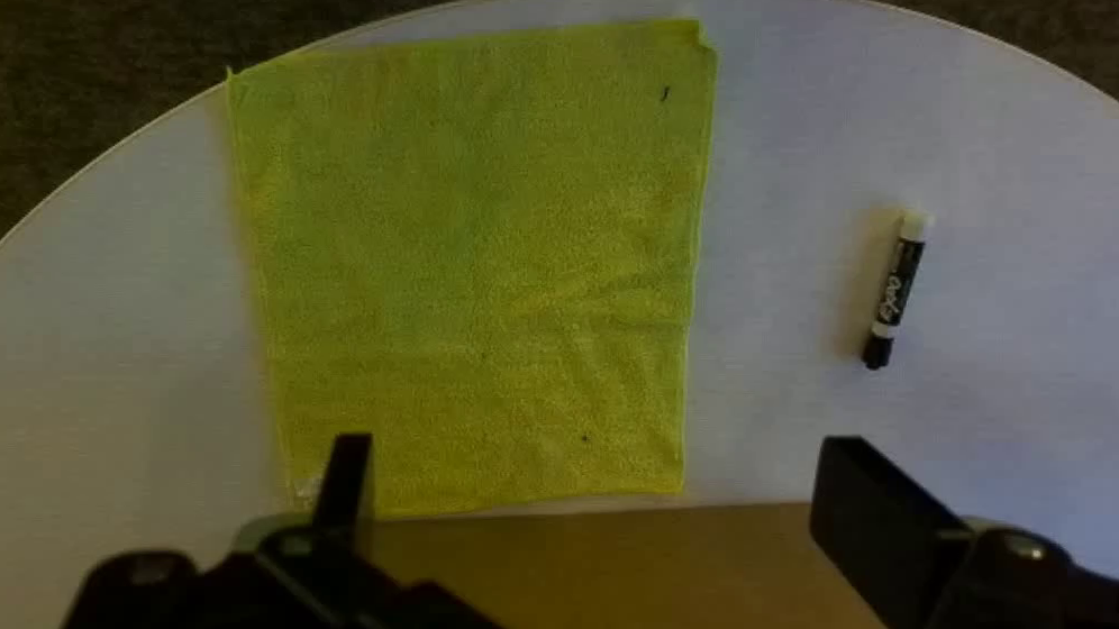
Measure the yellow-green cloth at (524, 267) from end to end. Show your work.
Actual size ≈ 31.8 cm
Edge pixels: (257, 291), (697, 253)
Size in the image = √((697 - 257)² + (291 - 253)²) = 442 px
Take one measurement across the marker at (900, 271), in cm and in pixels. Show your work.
Actual size ≈ 12.2 cm
Edge pixels: (870, 369), (919, 213)
Size in the image = √((919 - 870)² + (369 - 213)²) = 164 px
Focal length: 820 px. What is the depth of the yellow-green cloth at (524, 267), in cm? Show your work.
Depth = focal length · actual size / size in the image = 820 · 31.8 / 442 = 59.0 cm
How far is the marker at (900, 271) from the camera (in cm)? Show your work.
Depth = focal length · actual size / size in the image = 820 · 12.2 / 164 = 61.0 cm
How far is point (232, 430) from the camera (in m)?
0.653
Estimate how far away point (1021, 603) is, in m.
0.096
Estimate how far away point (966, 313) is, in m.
0.618
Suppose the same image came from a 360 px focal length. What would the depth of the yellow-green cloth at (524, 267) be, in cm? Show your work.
Depth = focal length · actual size / size in the image = 360 · 31.8 / 442 = 25.9 cm
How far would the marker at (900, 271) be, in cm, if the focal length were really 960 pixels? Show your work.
Depth = focal length · actual size / size in the image = 960 · 12.2 / 164 = 71.4 cm
